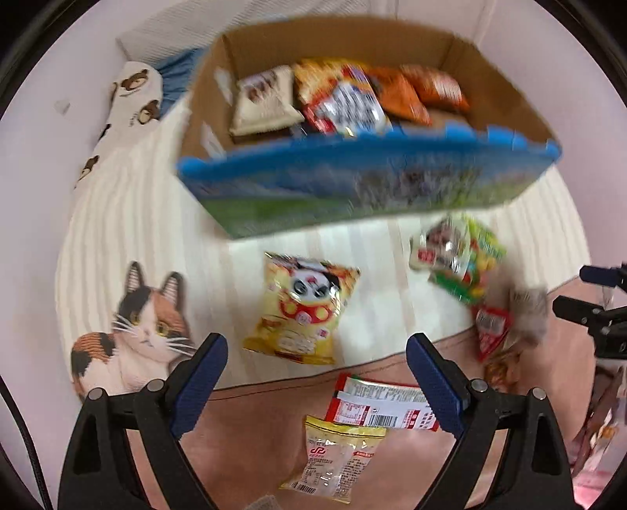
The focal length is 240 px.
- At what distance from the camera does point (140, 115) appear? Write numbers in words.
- Sixty-eight centimetres
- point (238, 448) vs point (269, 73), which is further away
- Point (269, 73)
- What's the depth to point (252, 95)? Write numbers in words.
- Twenty-two centimetres
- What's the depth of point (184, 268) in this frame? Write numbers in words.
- Twenty centimetres
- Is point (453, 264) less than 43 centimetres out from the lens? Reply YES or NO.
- YES
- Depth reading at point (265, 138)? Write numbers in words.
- Twenty-one centimetres
